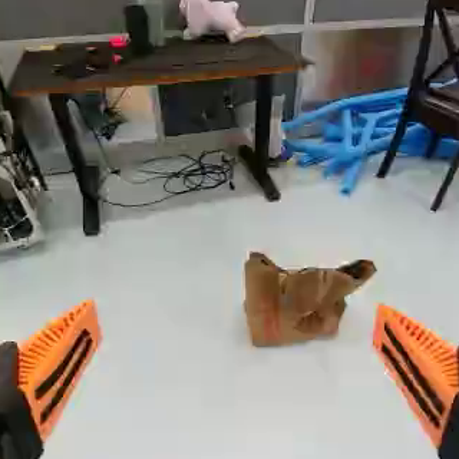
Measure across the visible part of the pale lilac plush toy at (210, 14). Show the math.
Actual span ≈ 23.7 cm
Endpoints: (182, 13), (235, 16)
Apparent span = √((235 - 182)² + (16 - 13)²) = 53 px
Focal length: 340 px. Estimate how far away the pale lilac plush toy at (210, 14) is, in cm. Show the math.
Depth = focal length × actual span / apparent span = 340 × 23.7 / 53 = 152.0 cm
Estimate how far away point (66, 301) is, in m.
1.245
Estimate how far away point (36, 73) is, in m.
1.231
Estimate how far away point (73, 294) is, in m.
1.272
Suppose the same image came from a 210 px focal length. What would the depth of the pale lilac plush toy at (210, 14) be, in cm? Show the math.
Depth = focal length × actual span / apparent span = 210 × 23.7 / 53 = 93.9 cm
